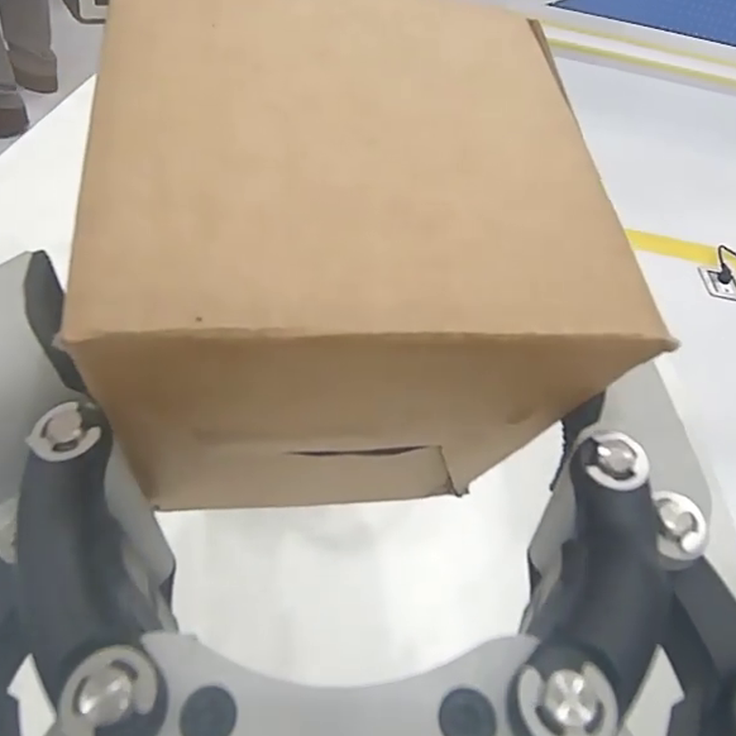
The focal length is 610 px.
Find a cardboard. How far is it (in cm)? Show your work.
Pixel: (355, 264)
Edges: (77, 216), (650, 298)
Size in the image = √((650 - 77)² + (298 - 216)²) = 579 px
True size ≈ 8.0 cm
Distance = focal length · true size / size in the image = 610 · 8.0 / 579 = 8.4 cm
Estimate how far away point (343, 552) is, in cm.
32.3
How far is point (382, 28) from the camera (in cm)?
10.9
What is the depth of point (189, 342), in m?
0.073
